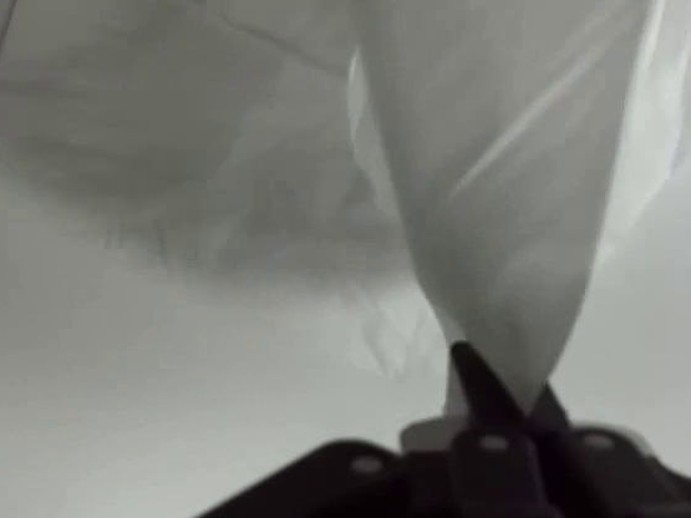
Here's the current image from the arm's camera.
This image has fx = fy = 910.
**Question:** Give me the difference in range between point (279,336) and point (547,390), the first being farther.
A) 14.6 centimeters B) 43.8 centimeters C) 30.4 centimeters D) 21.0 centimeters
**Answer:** D

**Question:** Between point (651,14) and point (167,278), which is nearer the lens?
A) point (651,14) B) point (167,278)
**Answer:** A

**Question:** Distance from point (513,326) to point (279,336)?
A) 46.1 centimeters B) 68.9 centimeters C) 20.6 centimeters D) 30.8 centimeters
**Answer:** C

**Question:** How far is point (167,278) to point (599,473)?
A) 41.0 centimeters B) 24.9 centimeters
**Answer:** B

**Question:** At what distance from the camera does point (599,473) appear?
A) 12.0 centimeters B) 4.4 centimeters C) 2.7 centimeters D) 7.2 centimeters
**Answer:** A

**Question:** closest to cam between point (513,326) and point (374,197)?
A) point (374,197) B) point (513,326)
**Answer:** B

